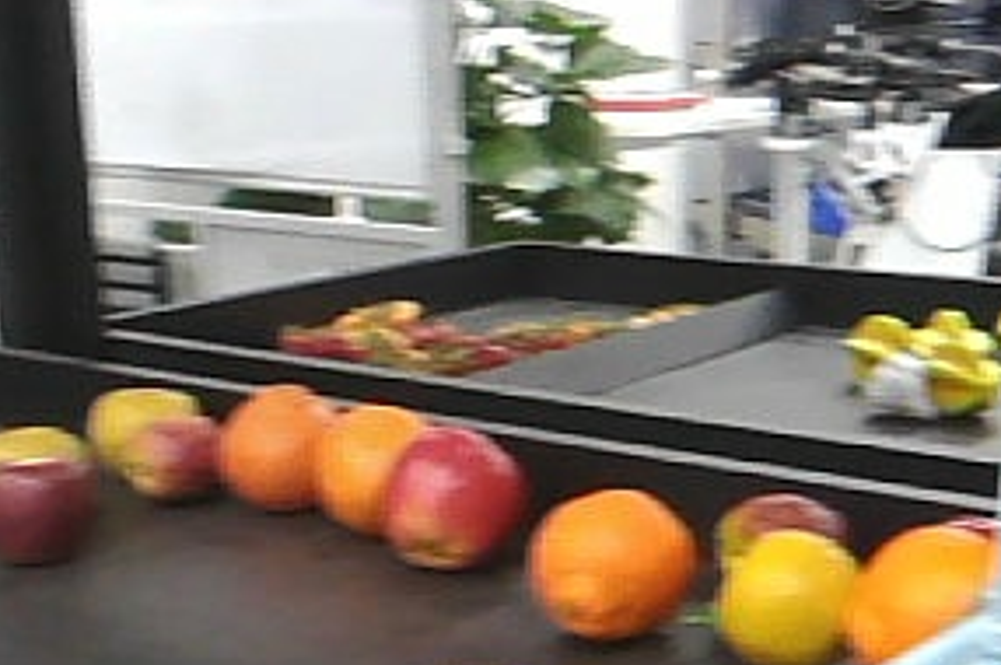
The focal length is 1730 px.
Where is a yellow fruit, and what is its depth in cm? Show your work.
Location: (778, 610)
Edges: (723, 590), (841, 611)
Size in pixels = √((841 - 723)² + (611 - 590)²) = 120 px
Real size ≈ 6.6 cm
Distance from the camera = focal length × real size / size in pixels = 1730 × 6.6 / 120 = 95.2 cm
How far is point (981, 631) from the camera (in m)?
0.606
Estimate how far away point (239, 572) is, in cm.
117.2
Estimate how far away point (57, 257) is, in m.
1.602
